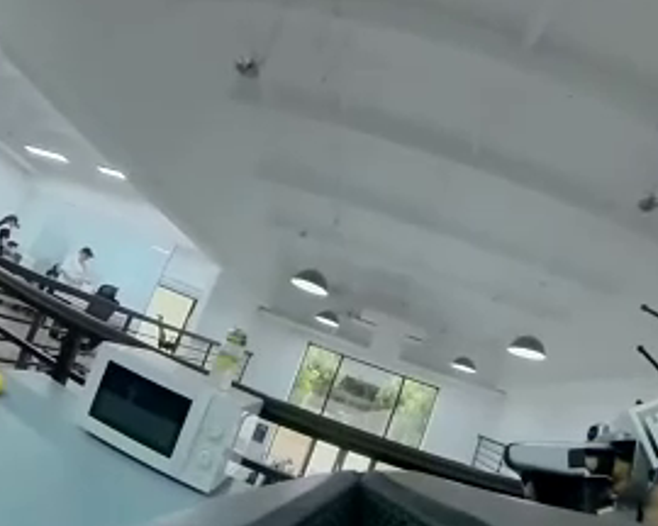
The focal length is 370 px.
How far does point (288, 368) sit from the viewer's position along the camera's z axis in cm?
646.8

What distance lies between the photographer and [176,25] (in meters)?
2.897

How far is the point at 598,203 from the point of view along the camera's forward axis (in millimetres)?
3241

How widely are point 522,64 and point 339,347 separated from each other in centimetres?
536.7

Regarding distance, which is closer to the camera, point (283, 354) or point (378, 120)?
point (378, 120)

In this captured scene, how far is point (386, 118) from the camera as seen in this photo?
137.93 inches

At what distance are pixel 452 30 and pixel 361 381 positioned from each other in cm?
564.6

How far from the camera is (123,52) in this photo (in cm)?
256.5

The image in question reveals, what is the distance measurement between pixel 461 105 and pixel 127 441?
3.342m

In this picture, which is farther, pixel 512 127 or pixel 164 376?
pixel 512 127

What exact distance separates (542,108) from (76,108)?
3.683m

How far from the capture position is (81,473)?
648mm

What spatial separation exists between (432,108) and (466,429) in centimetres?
584.9

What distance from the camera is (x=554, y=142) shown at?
9.545 ft

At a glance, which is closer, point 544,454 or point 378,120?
point 544,454

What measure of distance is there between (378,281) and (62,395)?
532.5 cm

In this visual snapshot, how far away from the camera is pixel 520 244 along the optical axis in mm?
4371

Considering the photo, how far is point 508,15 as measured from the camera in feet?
7.029

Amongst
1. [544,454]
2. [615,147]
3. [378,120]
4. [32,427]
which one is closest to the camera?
[544,454]

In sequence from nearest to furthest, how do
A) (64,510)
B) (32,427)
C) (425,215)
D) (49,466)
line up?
1. (64,510)
2. (49,466)
3. (32,427)
4. (425,215)

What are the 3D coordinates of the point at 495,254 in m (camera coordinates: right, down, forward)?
(2.283, -0.141, 4.754)

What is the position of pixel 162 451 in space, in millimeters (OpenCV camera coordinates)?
(-435, 478, 833)

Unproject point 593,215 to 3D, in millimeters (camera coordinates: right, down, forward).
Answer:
(2799, -554, 3380)
